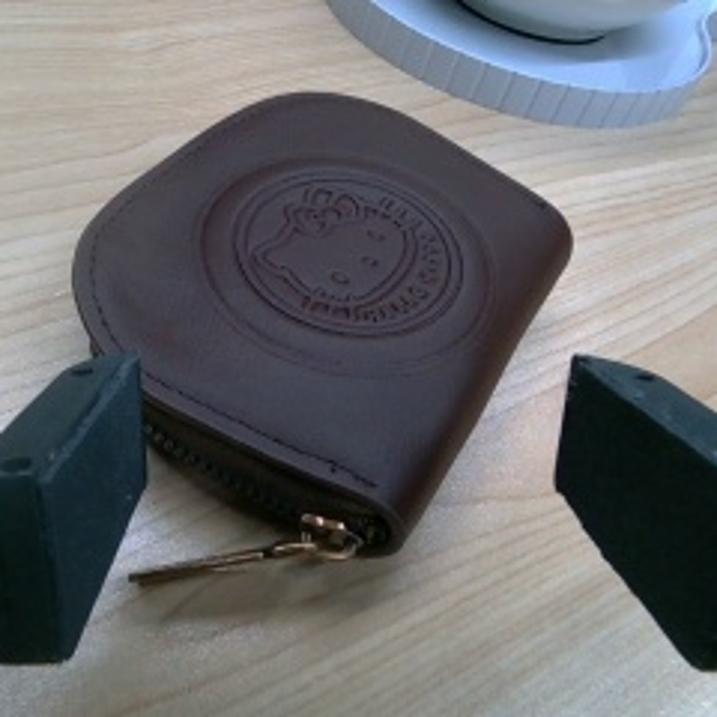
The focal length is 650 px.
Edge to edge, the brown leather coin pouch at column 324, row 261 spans 9 centimetres.
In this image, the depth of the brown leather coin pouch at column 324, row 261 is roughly 14 centimetres.
